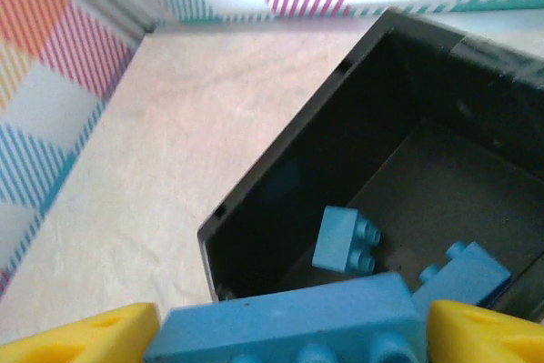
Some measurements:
If the arm was aimed at the blue brick seen at (474, 277) but stopped at the blue lego seen at (342, 341), on which side of its target did it miss, left or right? left
If the blue brick seen at (474, 277) tows the blue lego seen at (342, 341) behind it, which way is the pair heading in the image, right or left? right
